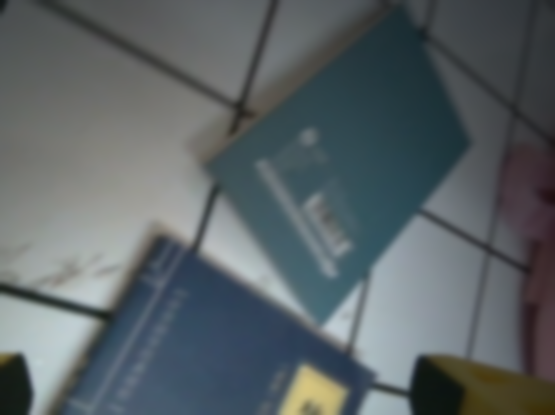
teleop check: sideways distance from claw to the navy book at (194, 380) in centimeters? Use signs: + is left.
+0.9
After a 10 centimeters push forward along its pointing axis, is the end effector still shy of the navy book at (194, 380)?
Nope.
